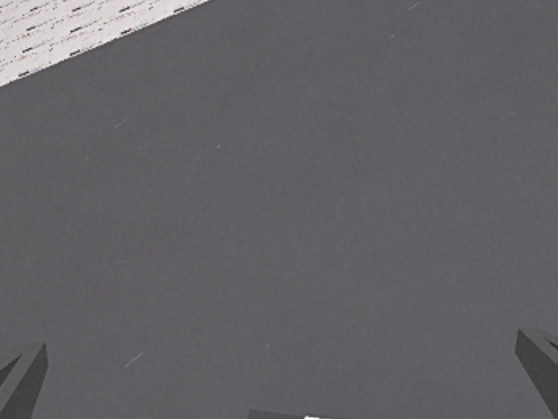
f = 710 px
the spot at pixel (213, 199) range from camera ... 39 centimeters.
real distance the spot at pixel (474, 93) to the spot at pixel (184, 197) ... 17 centimeters.
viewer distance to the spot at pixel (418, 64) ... 42 centimeters.
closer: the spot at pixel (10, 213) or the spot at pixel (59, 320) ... The spot at pixel (59, 320).
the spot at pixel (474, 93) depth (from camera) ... 39 centimeters.
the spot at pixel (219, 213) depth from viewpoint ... 38 centimeters.
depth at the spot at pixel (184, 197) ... 40 centimeters.
